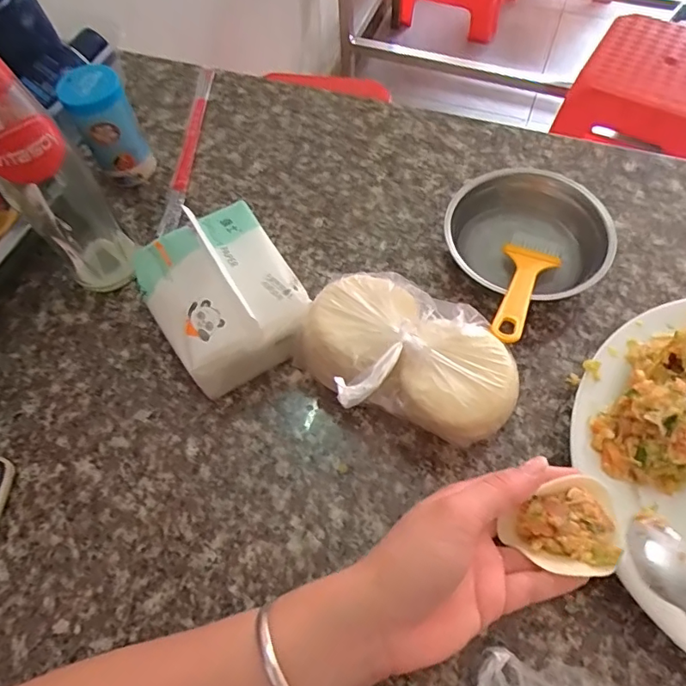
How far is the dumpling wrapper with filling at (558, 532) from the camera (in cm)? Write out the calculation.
Opposite edges: (497, 525), (617, 525)
True size across the view ≈ 6.7 cm
Apparent size = 617 - 497 = 120 px
Focal length ≈ 520 px
Depth = focal length * true size / apparent size = 520 * 6.7 / 120 = 29.0 cm
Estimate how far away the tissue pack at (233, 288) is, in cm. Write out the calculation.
Opposite edges: (182, 206), (284, 361)
True size across the view ≈ 13.4 cm
Apparent size = sqrt((284 - 182)^2 + (361 - 206)^2) = 186 px
Depth = focal length * true size / apparent size = 520 * 13.4 / 186 = 37.5 cm
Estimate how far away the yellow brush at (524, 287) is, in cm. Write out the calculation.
Opposite edges: (533, 249), (510, 344)
True size across the view ≈ 6.9 cm
Apparent size = sqrt((533 - 510)^2 + (344 - 249)^2) = 98 px
Depth = focal length * true size / apparent size = 520 * 6.9 / 98 = 36.6 cm
